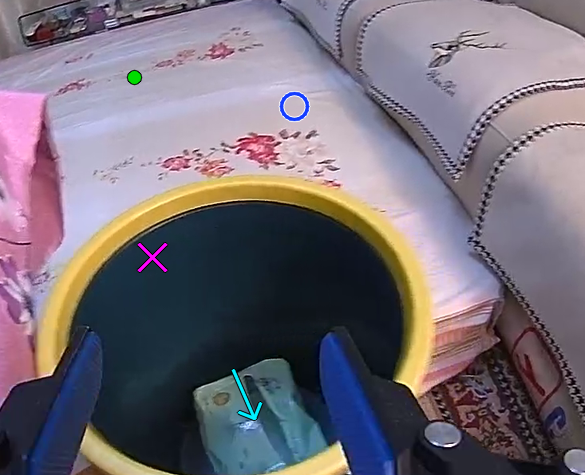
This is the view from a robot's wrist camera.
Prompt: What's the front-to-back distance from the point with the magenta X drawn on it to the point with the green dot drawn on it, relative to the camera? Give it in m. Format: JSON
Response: {"answer_m": 1.28}

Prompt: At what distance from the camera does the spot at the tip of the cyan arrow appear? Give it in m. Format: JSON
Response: {"answer_m": 0.41}

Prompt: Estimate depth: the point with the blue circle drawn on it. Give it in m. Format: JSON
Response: {"answer_m": 1.38}

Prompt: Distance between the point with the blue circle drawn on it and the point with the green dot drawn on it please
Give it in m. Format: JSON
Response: {"answer_m": 0.66}

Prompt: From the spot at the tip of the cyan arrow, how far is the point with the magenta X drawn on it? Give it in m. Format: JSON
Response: {"answer_m": 0.17}

